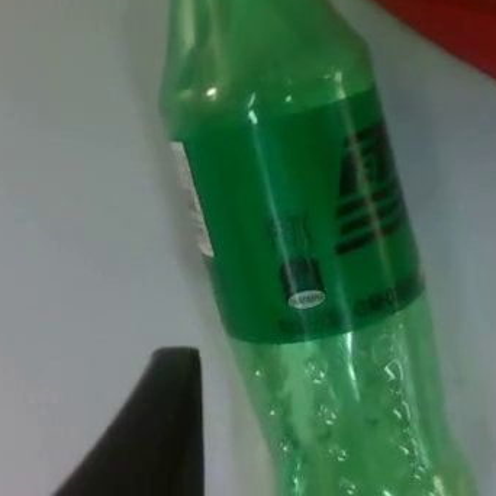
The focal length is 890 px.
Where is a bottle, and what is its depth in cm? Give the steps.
Position in the image: (270, 103)
Edges: (184, 183), (386, 133)
Size in pixels = √((386 - 184)² + (183 - 133)²) = 208 px
Physical size ≈ 5.7 cm
Depth = focal length × physical size / size in pixels = 890 × 5.7 / 208 = 24.4 cm
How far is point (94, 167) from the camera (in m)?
0.278
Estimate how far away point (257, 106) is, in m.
0.232
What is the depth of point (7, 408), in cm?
28.3
